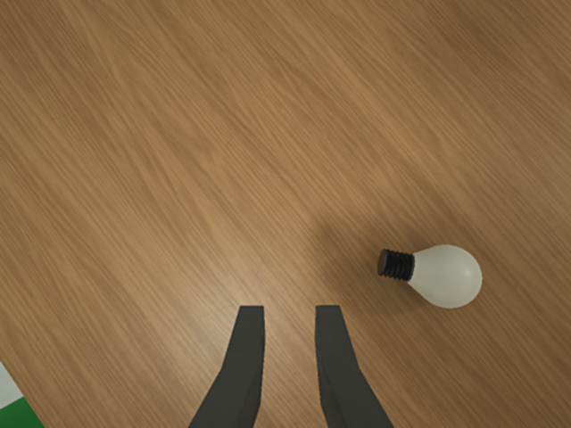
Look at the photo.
<question>Can you tell which is nearer the fingertips, the spot at (146, 286) or the bulb at (435, 274)?
(a) the spot at (146, 286)
(b) the bulb at (435, 274)</question>
<answer>b</answer>
<question>how far ahead along the gripper direction is the spot at (13, 268)
(a) 10.0 centimeters
(b) 1.0 centimeters
(c) 2.2 centimeters
(d) 4.6 centimeters</question>
<answer>a</answer>
<question>How far must I push the gripper forward so the fingertips line up with the spot at (133, 117)?
(a) 14.8 centimeters
(b) 32.6 centimeters
(c) 71.8 centimeters
(d) 6.7 centimeters</question>
<answer>a</answer>
<question>sideways and vertical correction to aim the gripper at the spot at (133, 117)?
(a) 10.7 centimeters to the right, 4.7 centimeters down
(b) 10.7 centimeters to the left, 4.7 centimeters down
(c) 10.7 centimeters to the right, 4.7 centimeters up
(d) 10.7 centimeters to the left, 4.7 centimeters up</question>
<answer>d</answer>
